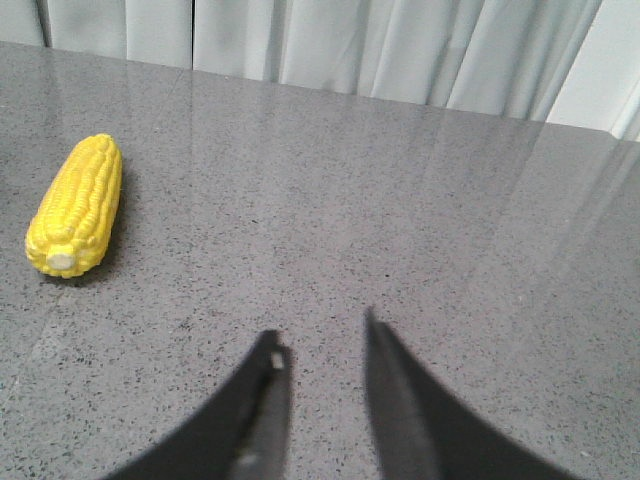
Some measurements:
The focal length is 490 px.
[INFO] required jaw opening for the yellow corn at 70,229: 4.9 centimetres
